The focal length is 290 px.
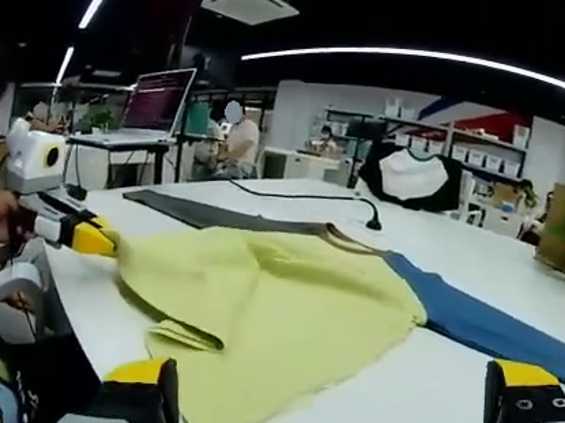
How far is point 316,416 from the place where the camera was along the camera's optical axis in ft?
0.482

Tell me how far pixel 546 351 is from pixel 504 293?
17.8 cm

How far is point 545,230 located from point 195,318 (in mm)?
929

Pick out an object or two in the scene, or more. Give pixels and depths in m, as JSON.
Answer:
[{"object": "laptop", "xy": [158, 99], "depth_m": 0.893}, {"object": "garment", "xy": [267, 303], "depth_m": 0.273}]

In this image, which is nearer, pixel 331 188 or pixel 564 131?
pixel 331 188

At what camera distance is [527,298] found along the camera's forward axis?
33.7cm

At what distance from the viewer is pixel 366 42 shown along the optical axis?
3596 mm

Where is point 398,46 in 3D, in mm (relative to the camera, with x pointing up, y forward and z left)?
(2390, 3357, -1517)

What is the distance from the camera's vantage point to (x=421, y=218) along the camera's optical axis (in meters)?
0.866

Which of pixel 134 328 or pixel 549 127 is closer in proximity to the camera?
pixel 134 328

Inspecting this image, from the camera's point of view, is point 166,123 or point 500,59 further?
point 500,59

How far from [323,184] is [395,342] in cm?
105.8

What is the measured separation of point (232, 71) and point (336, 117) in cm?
405.5

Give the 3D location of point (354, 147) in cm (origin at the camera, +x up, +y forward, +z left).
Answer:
(94.7, 403.2, -102.7)

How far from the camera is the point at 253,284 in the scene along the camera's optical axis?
0.306 metres

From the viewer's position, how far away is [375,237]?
564 millimetres

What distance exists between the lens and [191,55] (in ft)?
6.382

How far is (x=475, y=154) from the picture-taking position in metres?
4.036
